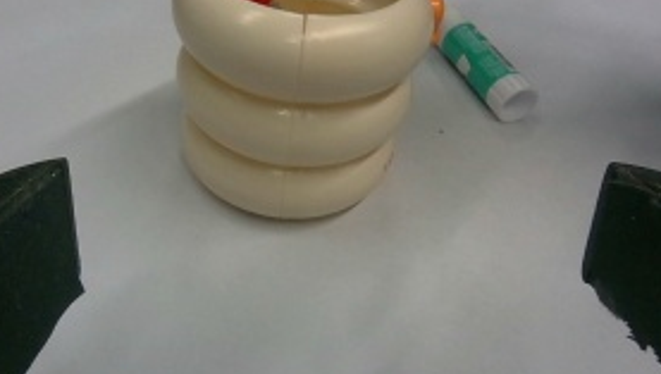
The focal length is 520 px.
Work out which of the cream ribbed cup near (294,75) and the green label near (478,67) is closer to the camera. cream ribbed cup
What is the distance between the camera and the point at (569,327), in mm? 224
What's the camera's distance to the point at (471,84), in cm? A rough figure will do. 33
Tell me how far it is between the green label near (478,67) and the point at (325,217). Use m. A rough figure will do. 0.15
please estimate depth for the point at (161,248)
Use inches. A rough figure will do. 9
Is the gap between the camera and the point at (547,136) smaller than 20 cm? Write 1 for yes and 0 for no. 0
